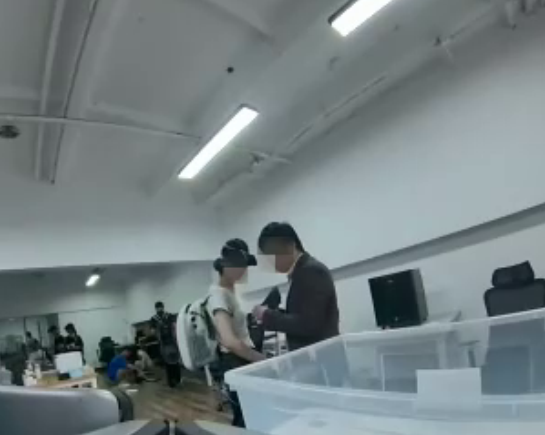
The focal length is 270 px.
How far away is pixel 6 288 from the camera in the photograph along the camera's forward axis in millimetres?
3328

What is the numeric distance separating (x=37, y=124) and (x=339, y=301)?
415.6cm

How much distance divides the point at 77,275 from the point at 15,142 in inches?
120.75

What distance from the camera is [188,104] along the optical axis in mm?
2956

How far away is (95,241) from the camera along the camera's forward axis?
10.508 ft

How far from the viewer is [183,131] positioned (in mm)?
3315

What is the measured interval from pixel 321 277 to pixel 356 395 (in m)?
1.060

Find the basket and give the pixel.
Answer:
(443, 394)

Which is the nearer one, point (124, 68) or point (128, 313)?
point (124, 68)

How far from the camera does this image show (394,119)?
3.145 meters

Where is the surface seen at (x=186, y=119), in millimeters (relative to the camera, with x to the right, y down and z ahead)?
(-935, -1187, 3147)

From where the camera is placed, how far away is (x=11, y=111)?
193.4 cm

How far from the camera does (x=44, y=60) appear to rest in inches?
68.76

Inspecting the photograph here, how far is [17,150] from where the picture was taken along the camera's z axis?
7.683 feet

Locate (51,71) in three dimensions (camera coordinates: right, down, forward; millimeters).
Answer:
(-1778, -1430, 1858)

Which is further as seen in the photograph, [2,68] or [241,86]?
[241,86]

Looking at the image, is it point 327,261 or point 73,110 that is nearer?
point 73,110

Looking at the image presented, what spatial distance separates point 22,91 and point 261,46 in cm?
226.1
